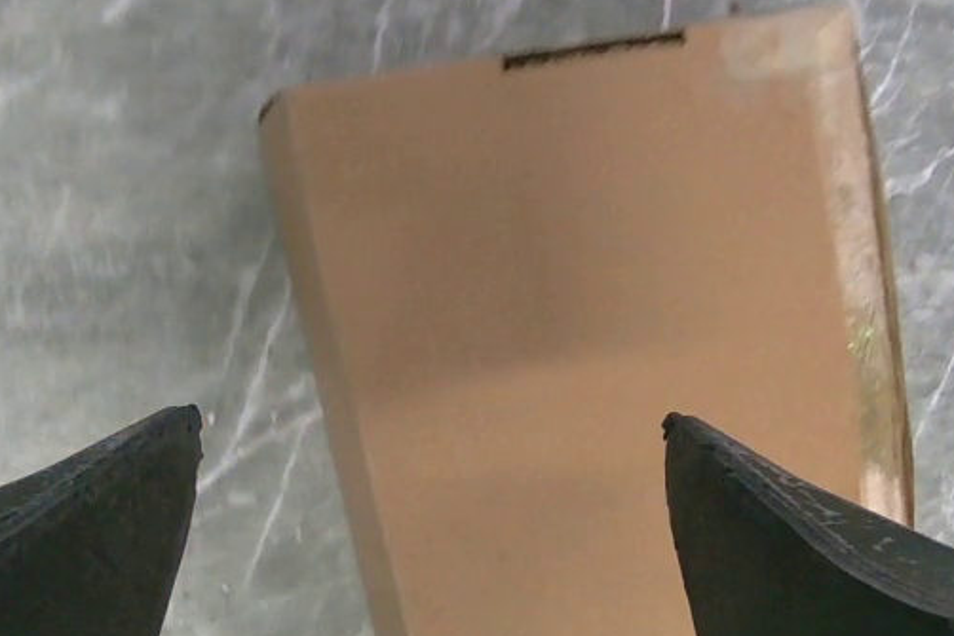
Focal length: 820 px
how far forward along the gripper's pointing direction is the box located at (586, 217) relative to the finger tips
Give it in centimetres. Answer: 9.3 cm
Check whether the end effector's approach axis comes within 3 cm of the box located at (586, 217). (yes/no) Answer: no
